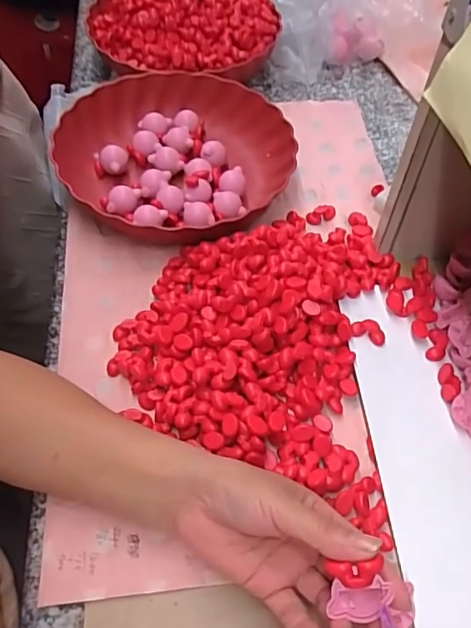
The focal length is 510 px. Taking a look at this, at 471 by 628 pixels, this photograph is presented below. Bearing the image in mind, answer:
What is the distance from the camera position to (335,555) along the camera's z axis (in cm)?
26.3

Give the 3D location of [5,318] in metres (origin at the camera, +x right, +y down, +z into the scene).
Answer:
(-0.272, 0.008, 0.613)

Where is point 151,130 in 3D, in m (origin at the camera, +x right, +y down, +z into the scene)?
(-0.095, -0.206, 0.607)

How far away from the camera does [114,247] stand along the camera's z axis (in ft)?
1.73

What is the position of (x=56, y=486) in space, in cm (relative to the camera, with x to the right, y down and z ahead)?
(-12.5, 12.1, 34.7)

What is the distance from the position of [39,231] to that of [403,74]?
0.54 meters

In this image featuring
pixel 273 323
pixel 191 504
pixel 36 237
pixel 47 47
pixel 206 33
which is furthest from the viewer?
pixel 47 47

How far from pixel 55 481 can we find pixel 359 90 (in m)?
0.61

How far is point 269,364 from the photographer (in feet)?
1.35

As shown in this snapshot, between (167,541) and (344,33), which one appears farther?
(344,33)

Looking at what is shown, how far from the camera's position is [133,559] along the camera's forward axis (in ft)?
1.13

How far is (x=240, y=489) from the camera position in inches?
11.60

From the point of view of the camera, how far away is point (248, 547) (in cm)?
30.3

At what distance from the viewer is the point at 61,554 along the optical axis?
34.9cm

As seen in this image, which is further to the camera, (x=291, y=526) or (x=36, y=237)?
(x=36, y=237)

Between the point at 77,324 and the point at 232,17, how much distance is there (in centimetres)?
46.1

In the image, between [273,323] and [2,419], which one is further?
[273,323]

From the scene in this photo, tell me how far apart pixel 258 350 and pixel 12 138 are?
335 mm

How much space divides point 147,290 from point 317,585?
29.9 cm

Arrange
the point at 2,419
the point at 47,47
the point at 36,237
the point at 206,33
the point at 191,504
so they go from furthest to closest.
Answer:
1. the point at 47,47
2. the point at 206,33
3. the point at 36,237
4. the point at 2,419
5. the point at 191,504

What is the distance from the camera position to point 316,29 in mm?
706

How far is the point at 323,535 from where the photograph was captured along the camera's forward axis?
0.882 feet

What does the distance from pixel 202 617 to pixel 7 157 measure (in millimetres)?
455
